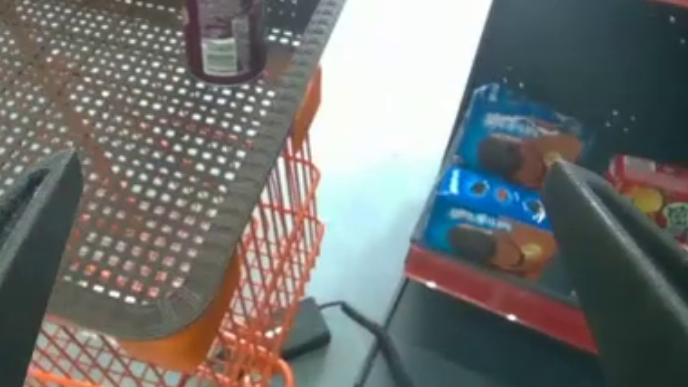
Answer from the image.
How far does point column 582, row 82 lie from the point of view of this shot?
75.6 centimetres
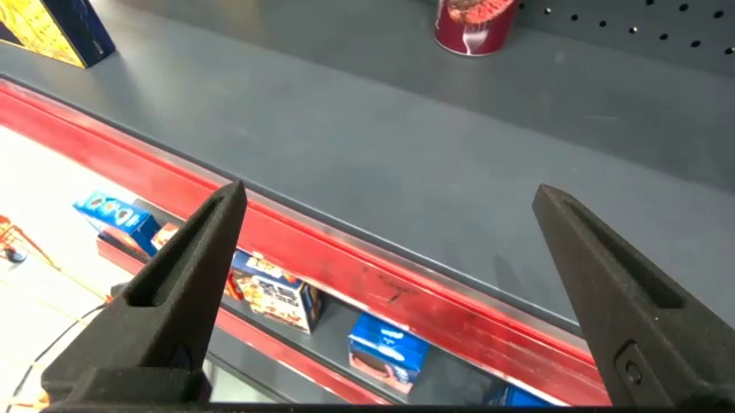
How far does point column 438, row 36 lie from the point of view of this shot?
38.0 centimetres
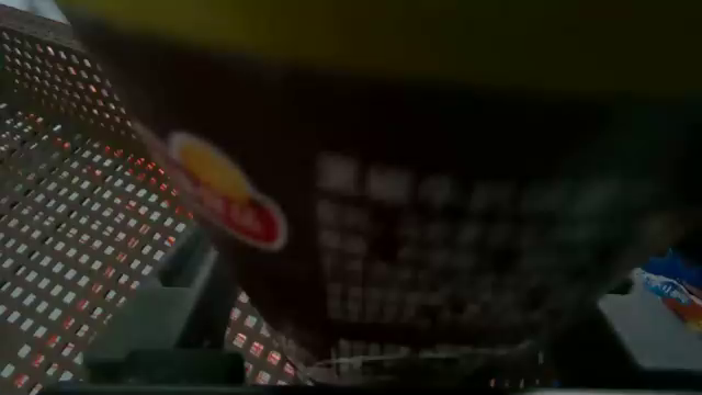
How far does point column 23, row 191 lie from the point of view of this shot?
26.0 centimetres
